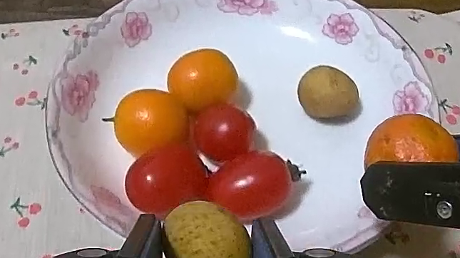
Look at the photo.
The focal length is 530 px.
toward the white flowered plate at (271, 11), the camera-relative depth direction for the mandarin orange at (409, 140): farther
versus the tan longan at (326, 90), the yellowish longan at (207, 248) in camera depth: closer
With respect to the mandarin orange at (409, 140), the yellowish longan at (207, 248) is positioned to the left in the frame.
